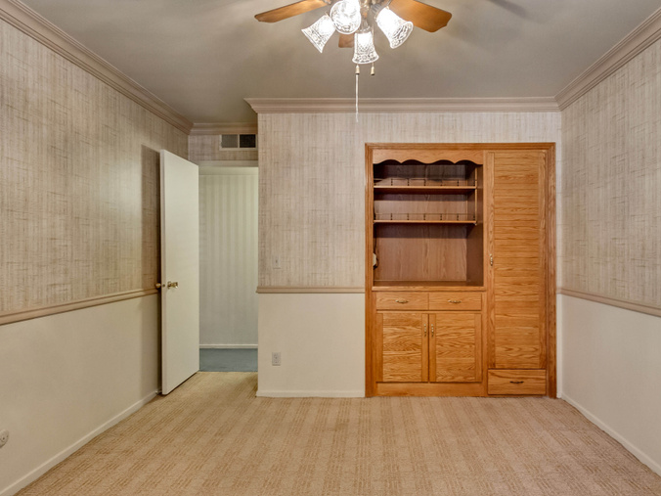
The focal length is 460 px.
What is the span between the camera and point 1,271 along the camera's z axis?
2429 mm

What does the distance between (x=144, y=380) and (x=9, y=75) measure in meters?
2.36

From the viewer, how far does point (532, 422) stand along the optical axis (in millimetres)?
3155

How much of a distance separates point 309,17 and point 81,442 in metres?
2.93

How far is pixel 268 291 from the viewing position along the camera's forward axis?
3.90 metres

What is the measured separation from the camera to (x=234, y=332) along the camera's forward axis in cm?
581

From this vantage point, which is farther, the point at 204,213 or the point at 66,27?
the point at 204,213

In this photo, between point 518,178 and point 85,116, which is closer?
point 85,116

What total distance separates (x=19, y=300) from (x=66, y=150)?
3.14 ft

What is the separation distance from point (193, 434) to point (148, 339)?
1.07m

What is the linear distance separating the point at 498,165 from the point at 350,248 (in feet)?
4.71

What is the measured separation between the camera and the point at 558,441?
2816 millimetres

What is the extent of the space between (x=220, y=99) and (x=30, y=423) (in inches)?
104

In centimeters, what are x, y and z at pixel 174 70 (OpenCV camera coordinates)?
(-108, -124, 330)

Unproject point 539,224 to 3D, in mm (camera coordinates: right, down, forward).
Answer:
(1779, -198, 3724)

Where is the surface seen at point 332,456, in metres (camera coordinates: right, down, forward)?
(0.02, 1.25, 2.74)

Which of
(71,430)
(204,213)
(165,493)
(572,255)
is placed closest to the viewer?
(165,493)

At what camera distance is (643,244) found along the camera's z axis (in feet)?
8.22

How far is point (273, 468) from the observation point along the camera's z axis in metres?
2.62

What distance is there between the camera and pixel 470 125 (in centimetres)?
381

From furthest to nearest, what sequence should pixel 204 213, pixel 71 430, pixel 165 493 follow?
pixel 204 213 → pixel 71 430 → pixel 165 493

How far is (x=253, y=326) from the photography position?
577 cm

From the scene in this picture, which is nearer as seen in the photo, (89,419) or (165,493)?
(165,493)
